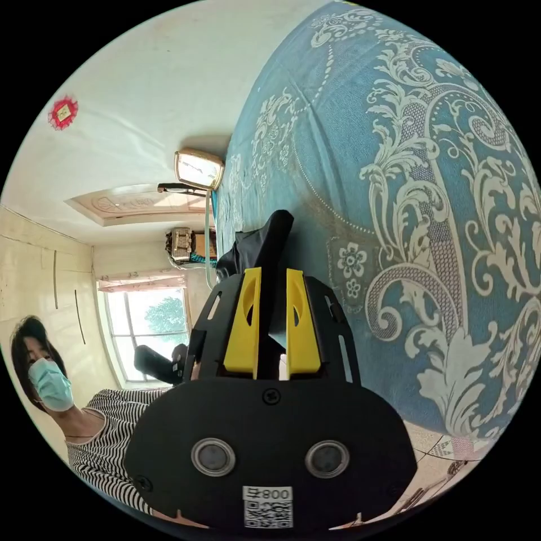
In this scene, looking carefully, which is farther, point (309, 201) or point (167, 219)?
point (167, 219)

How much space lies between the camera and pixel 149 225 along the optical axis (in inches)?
84.15

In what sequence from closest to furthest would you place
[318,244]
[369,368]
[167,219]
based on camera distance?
[369,368] → [318,244] → [167,219]

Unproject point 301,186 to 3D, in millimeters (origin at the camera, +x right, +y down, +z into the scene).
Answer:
(48, -151, 248)

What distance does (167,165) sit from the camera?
0.957 meters

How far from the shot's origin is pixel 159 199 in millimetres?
1608

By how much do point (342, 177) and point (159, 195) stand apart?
2157 millimetres

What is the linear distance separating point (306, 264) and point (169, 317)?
4155 mm

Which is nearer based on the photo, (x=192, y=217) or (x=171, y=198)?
(x=171, y=198)

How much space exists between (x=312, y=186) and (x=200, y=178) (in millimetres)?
1337

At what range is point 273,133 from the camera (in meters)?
0.322

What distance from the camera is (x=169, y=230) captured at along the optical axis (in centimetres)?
254.8

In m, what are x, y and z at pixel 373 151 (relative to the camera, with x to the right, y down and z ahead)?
(0.107, -0.131, 0.119)

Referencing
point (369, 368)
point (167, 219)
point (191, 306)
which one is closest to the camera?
point (369, 368)

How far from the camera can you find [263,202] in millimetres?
408

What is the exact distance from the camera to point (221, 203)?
109.9 centimetres

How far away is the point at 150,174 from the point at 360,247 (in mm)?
1728

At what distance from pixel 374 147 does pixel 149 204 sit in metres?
2.533

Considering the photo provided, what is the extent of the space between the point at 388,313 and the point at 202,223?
2.890 meters

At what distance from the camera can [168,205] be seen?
1.867m

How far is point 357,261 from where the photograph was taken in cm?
16.1

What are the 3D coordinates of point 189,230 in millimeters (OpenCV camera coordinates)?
(-1519, -785, 2568)
